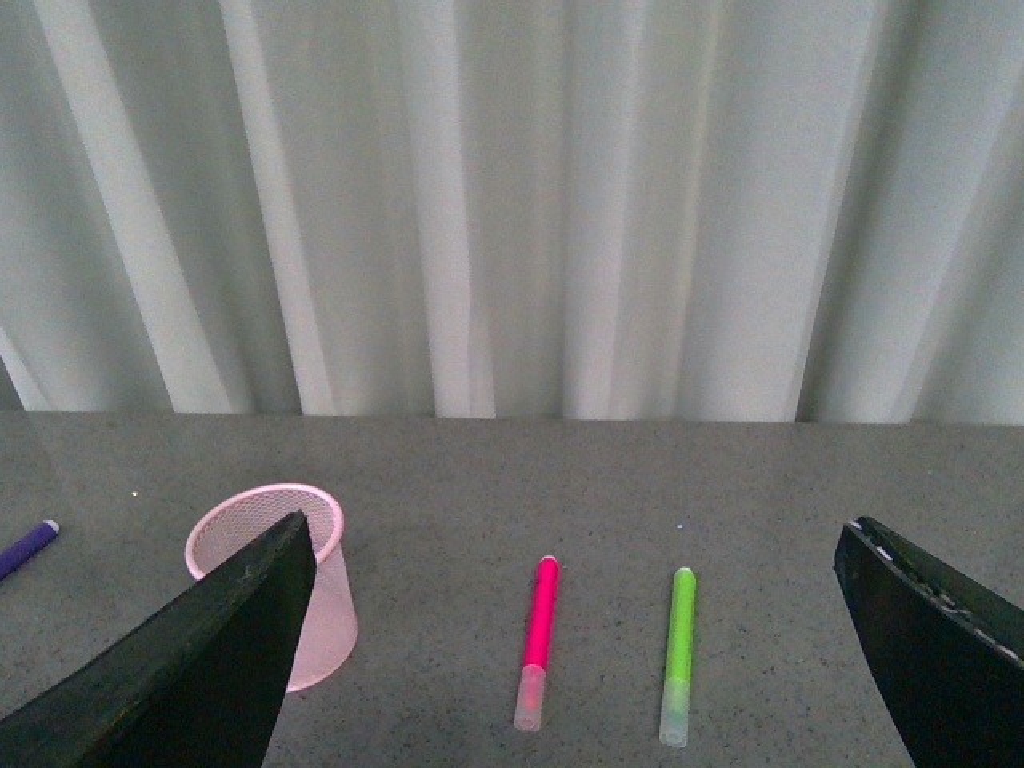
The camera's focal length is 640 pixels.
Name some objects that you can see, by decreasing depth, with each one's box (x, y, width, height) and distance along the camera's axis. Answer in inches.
1. white curtain: [0, 0, 1024, 422]; 22.3 in
2. purple marker: [0, 520, 59, 61]; 20.1 in
3. pink mesh cup: [184, 483, 173, 208]; 14.7 in
4. green marker: [659, 568, 37, 179]; 14.6 in
5. pink marker: [514, 555, 46, 176]; 14.4 in

